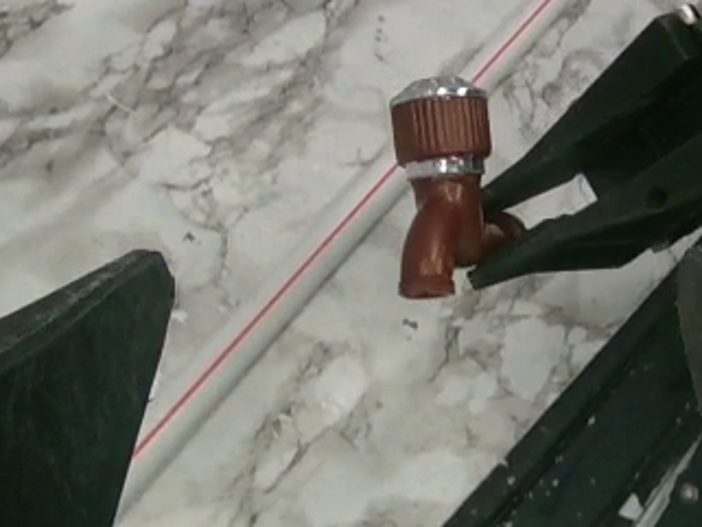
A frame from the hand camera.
Given the gripper's current pointing direction, how far ahead of the fingertips is the brown faucet? Give it in cm. Round it. Say it as you would aloud. Twelve centimetres
